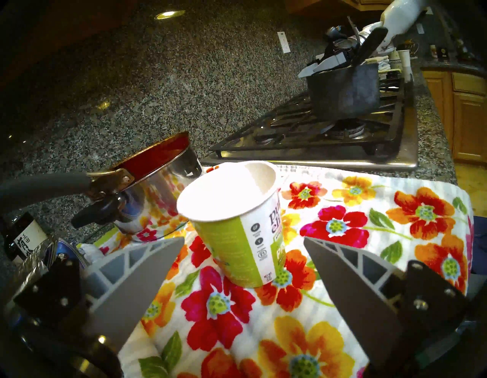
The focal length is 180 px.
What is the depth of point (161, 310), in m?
0.175
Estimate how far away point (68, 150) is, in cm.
36.9
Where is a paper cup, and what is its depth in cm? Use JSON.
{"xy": [240, 251], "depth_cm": 13.3}
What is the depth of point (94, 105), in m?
0.395
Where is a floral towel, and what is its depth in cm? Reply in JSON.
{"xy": [210, 327], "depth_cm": 14.7}
